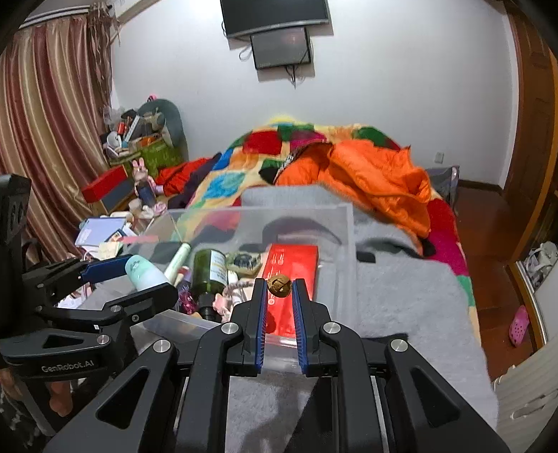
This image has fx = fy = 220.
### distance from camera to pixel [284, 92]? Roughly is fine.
Depth: 56 inches.

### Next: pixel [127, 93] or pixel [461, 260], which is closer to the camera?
Pixel [461, 260] is closer.

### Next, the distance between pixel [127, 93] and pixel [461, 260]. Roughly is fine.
I get 103 inches.

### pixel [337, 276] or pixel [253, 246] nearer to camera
Should be pixel [337, 276].

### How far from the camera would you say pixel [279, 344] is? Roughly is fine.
That's 4 inches.

